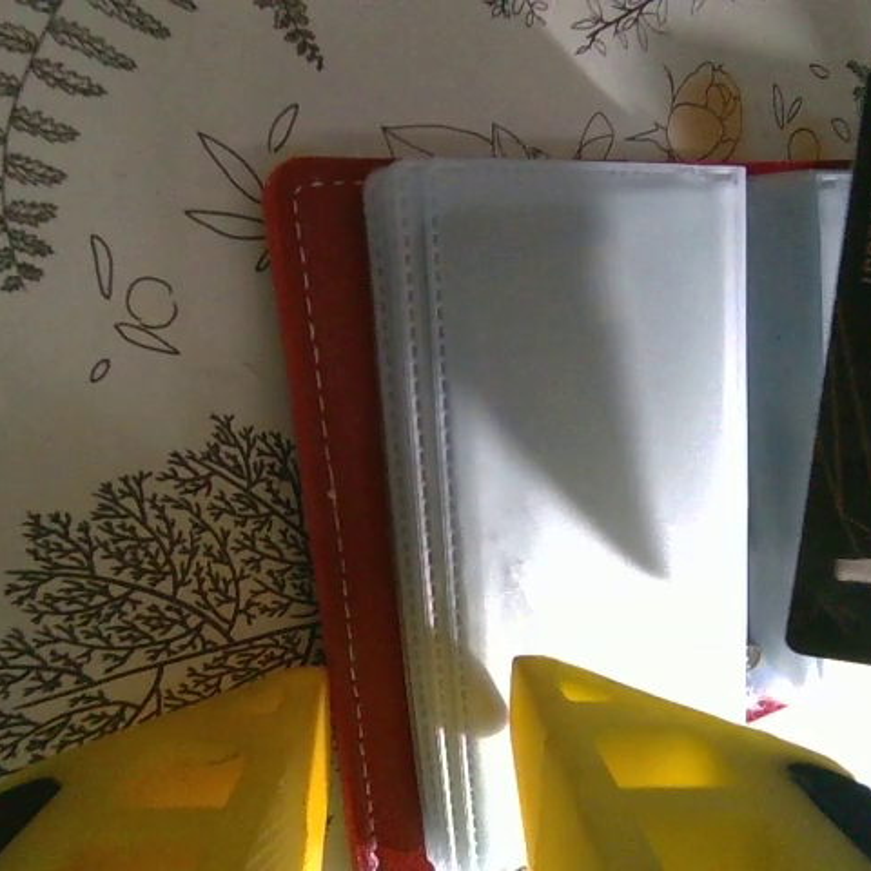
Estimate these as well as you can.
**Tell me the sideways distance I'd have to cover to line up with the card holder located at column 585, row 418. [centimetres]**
right 2.1 centimetres

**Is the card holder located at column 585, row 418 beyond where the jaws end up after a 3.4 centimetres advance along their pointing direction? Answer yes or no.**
no

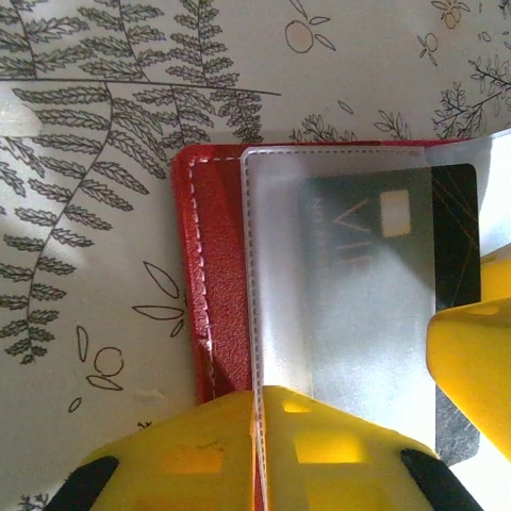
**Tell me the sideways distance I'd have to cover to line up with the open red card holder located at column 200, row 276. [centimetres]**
left 1.3 centimetres

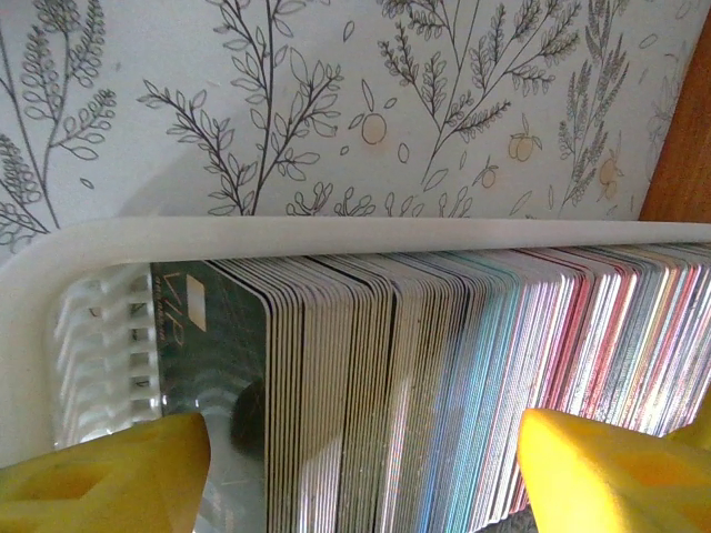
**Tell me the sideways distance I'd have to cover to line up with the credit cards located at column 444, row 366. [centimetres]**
right 1.8 centimetres

